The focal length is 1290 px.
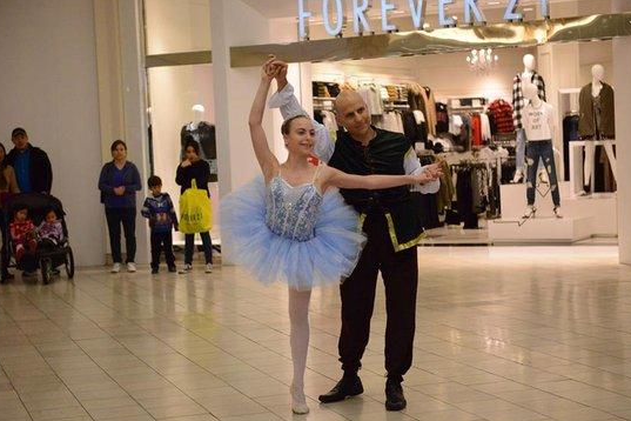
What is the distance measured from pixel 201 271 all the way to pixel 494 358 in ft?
23.9

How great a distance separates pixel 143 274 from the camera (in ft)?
47.7

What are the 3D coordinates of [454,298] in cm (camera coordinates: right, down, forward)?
(118, 75, 1100)

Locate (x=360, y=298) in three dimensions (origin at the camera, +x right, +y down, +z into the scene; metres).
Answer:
(0.23, 0.44, 6.52)

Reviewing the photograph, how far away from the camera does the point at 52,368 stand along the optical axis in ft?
26.5

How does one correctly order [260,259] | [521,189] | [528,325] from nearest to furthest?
1. [260,259]
2. [528,325]
3. [521,189]

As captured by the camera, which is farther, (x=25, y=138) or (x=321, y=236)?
(x=25, y=138)

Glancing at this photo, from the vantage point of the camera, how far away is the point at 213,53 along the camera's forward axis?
587 inches

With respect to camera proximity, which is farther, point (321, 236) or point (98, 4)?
point (98, 4)

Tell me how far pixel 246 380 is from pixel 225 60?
7964mm

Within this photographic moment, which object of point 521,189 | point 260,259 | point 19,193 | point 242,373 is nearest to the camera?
point 260,259

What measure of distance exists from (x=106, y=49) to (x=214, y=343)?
25.8 feet

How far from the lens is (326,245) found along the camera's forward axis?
6210 millimetres

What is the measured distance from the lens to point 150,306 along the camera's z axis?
447 inches

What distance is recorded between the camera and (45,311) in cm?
1130

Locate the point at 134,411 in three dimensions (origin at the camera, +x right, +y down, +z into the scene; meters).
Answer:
(-0.92, 1.02, 6.58)

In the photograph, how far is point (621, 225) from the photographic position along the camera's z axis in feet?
44.1

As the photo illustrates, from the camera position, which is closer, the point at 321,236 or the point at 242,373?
the point at 321,236

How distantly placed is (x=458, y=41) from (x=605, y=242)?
381 cm

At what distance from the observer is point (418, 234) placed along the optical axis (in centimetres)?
646

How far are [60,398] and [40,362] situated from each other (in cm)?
138

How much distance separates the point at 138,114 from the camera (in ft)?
51.9

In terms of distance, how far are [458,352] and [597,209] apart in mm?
9461
